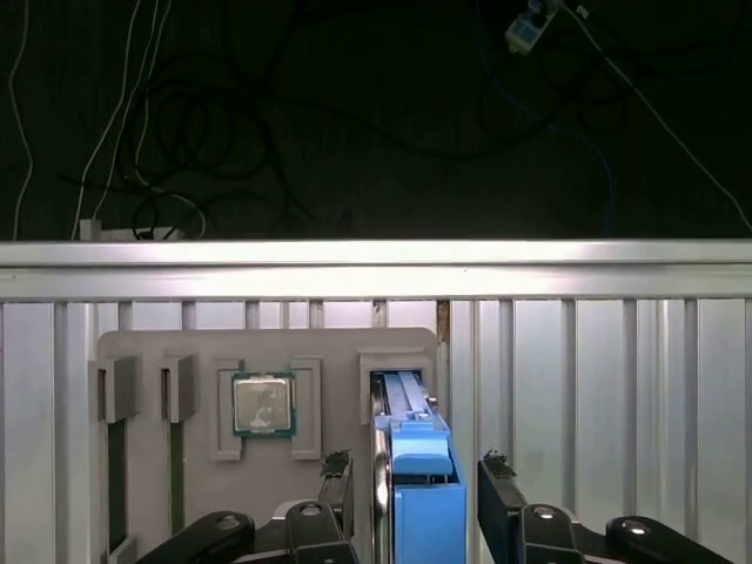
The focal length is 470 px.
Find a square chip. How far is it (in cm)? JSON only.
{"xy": [262, 405], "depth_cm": 26.9}
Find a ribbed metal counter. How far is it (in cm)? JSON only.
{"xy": [589, 377], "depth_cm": 29.4}
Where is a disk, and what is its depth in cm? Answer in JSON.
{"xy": [422, 501], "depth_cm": 13.2}
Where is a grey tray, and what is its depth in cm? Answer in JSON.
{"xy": [153, 346], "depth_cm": 27.9}
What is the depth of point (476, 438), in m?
0.293
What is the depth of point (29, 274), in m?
0.286
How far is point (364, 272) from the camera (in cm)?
29.1
